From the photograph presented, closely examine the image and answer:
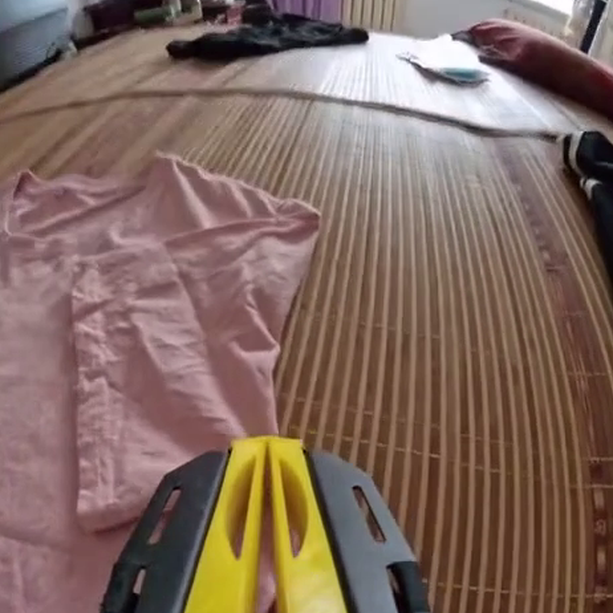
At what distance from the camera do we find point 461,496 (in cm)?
34.5

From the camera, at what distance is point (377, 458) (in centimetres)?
36.9

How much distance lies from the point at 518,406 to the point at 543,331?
15.5 cm

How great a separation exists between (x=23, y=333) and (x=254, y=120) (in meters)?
0.72

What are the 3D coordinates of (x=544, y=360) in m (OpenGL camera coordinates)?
(0.338, -0.057, -0.475)

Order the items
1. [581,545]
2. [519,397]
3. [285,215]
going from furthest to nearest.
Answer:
[285,215] > [519,397] > [581,545]

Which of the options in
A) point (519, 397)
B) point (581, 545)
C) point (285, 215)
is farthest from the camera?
point (285, 215)

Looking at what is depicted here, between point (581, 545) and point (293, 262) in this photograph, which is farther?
point (293, 262)

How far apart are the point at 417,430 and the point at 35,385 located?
1.527 feet

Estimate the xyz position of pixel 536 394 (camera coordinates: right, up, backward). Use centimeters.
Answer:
(30.4, -9.8, -43.6)

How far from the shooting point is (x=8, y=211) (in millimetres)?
632

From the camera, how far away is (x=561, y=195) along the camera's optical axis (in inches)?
28.98

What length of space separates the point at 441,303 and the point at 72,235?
1.966ft

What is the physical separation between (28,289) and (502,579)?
73.7cm

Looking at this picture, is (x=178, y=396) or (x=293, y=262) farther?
(x=293, y=262)

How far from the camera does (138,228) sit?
0.58 metres

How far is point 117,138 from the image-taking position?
2.755ft

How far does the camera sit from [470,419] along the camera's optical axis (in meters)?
0.41

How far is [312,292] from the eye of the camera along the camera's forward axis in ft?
1.70

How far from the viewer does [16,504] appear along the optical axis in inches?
11.13

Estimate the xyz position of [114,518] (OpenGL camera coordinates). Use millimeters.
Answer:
(-183, -194, -286)

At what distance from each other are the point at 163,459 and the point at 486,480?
349mm
